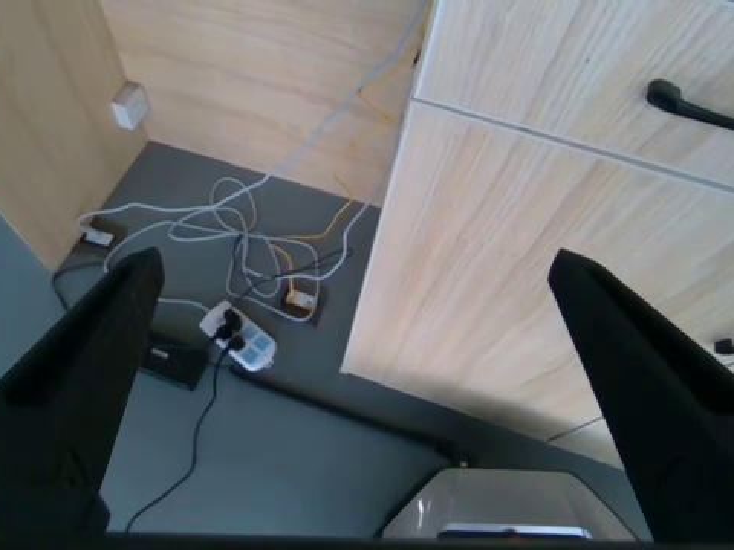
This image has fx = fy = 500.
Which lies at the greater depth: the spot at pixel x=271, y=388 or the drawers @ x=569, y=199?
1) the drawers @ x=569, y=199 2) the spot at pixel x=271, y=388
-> 2
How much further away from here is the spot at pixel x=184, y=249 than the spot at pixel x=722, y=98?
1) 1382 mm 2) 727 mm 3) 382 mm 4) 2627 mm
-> 2
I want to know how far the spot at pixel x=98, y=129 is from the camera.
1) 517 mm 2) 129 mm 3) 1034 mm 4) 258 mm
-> 3
